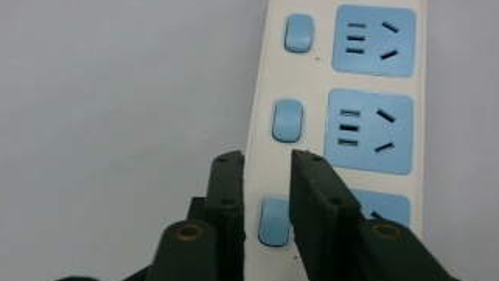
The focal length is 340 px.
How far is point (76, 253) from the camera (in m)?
0.17
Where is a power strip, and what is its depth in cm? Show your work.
Position in the image: (339, 104)
Edges: (248, 149), (422, 151)
Size in the image = √((422 − 248)² + (151 − 149)²) = 174 px
Actual size ≈ 7.0 cm
Depth = focal length × actual size ÷ size in the image = 340 × 7.0 ÷ 174 = 13.7 cm
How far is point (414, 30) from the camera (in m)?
0.15
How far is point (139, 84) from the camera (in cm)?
18.7
